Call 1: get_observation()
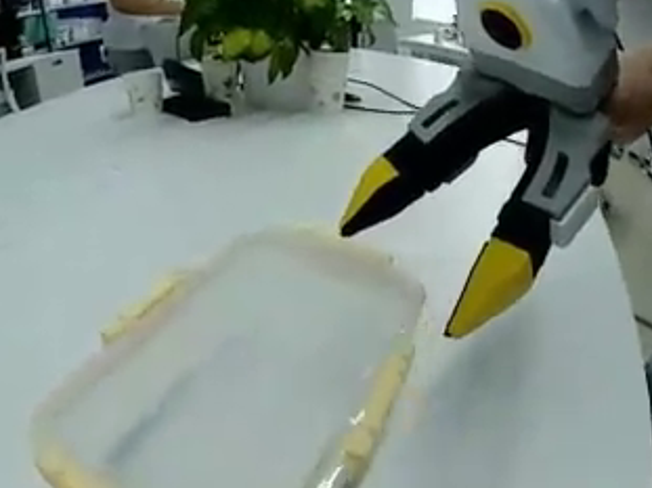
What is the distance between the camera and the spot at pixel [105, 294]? 29.4 cm
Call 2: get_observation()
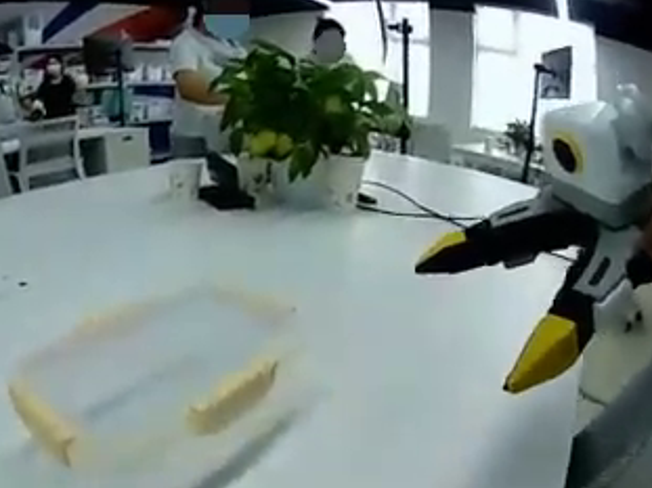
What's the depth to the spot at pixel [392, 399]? 33.6 cm
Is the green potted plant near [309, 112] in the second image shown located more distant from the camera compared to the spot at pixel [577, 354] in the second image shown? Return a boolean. true
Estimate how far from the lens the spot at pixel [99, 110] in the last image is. 453.8 cm
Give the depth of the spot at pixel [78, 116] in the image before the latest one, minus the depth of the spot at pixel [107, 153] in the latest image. -241.5 cm
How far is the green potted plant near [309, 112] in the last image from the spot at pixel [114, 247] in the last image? 43.5 cm
